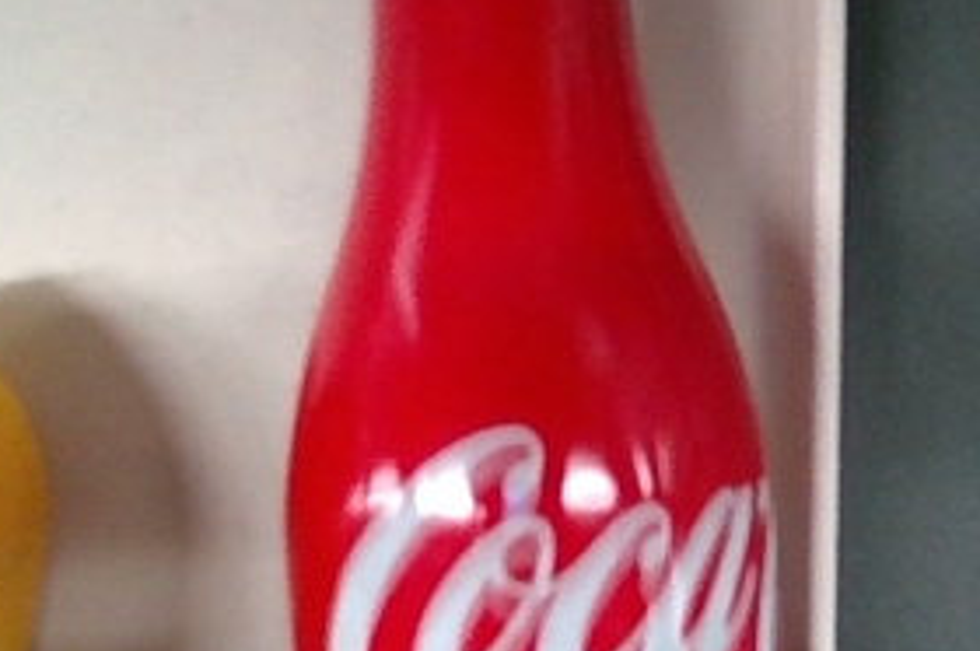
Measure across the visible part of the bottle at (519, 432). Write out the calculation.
Actual size ≈ 4.4 cm
Opposite edges: (295, 440), (757, 424)
Size in the image = √((757 − 295)² + (440 − 424)²) = 462 px
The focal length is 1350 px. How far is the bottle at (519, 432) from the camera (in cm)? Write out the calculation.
Depth = focal length × actual size / size in the image = 1350 × 4.4 / 462 = 12.9 cm
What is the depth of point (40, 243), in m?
0.177
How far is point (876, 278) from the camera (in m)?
0.174
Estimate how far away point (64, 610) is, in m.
0.181
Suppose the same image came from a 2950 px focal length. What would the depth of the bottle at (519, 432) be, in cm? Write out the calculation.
Depth = focal length × actual size / size in the image = 2950 × 4.4 / 462 = 28.1 cm
